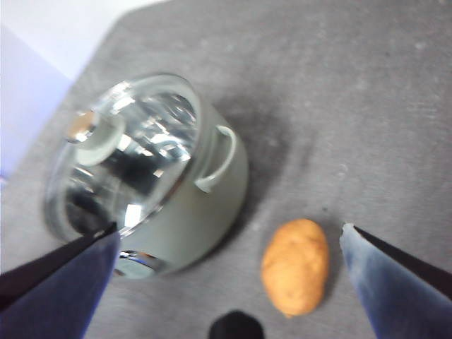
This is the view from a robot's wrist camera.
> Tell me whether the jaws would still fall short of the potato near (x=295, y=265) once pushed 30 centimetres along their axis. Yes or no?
no
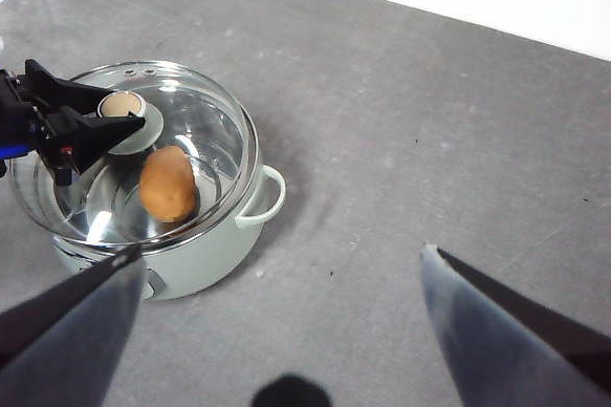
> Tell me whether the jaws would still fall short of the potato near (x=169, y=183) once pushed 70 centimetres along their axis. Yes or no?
no
